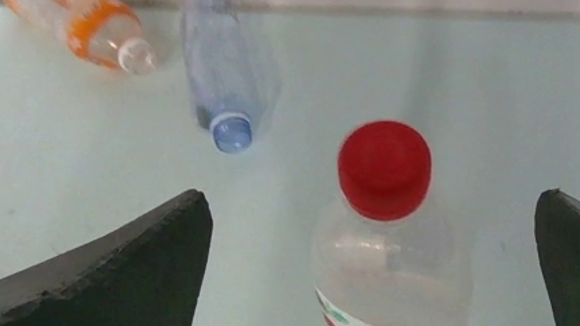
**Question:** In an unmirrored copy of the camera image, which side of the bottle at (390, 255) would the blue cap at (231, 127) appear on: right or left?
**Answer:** left

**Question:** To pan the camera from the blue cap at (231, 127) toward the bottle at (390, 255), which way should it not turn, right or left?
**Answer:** left

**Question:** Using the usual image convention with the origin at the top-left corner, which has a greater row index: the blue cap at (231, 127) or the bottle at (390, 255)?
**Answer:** the bottle

